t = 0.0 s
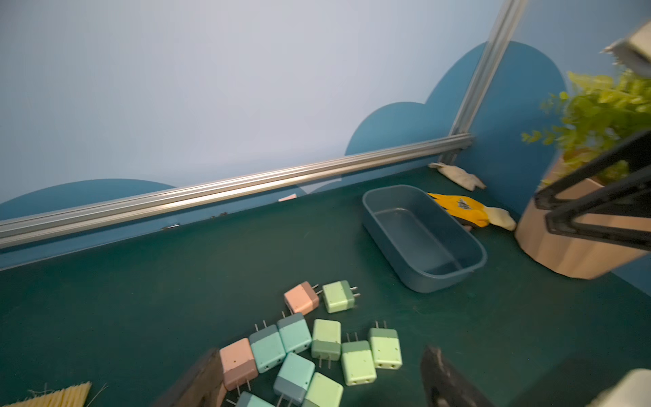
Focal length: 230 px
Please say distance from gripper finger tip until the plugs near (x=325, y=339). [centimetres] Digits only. 24.5
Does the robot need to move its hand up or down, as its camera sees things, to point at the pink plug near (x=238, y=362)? down
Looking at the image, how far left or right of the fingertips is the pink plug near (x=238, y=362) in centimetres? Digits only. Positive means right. -10.6
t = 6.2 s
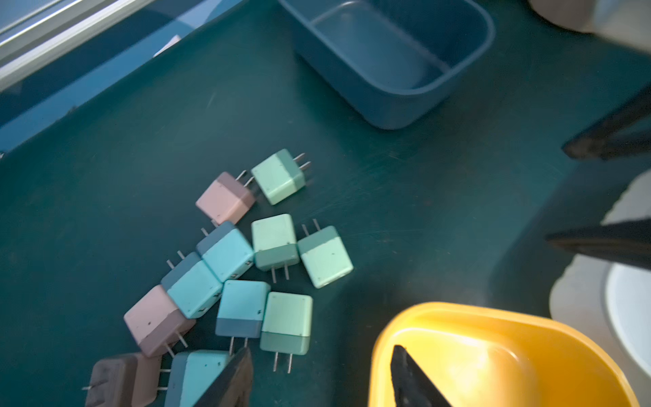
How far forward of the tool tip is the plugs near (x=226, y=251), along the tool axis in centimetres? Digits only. 11.3
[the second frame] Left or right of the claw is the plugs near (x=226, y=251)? left
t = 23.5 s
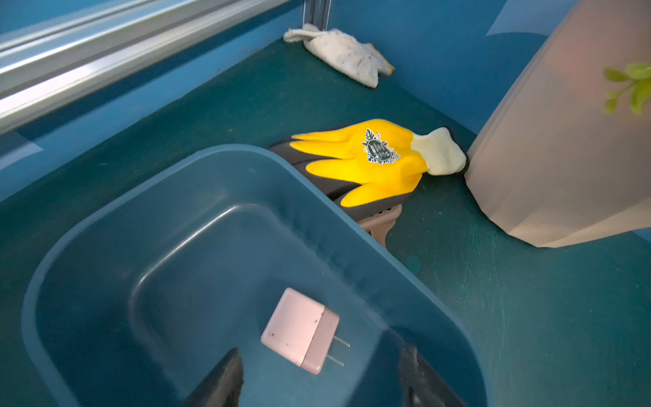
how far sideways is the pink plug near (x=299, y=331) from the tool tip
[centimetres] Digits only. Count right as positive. -1.6
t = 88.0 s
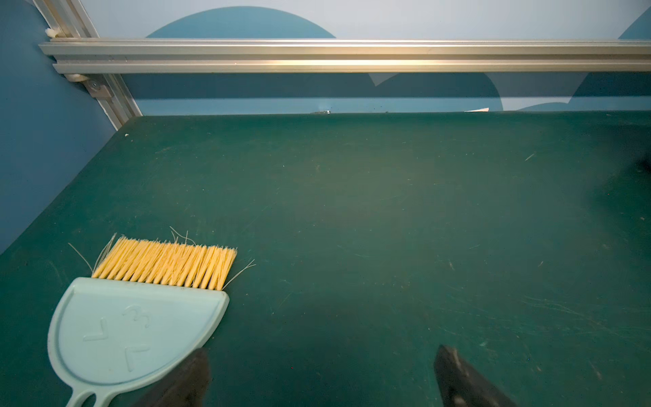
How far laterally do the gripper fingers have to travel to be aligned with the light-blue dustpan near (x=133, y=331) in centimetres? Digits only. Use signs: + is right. -12.6
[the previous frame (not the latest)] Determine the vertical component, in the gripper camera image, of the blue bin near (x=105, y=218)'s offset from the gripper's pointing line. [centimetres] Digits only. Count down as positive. -2.8
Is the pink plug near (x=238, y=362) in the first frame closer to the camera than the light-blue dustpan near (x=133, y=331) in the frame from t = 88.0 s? no
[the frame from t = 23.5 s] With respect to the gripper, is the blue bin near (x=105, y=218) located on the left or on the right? left
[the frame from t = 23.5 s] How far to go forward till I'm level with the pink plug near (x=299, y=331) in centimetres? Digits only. 4.9
